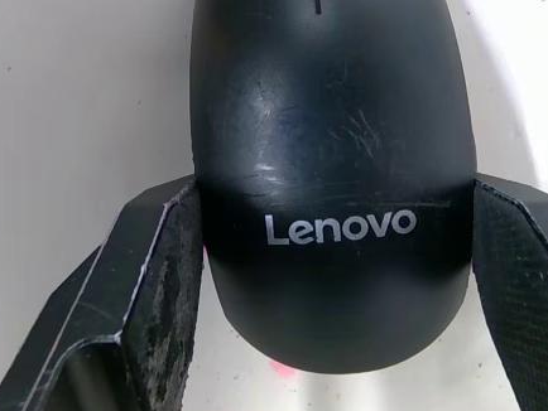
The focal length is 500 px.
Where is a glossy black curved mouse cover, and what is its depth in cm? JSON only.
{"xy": [332, 144], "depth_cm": 8.5}
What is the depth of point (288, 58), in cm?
9.0
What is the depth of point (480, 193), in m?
0.088
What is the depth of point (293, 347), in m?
0.088
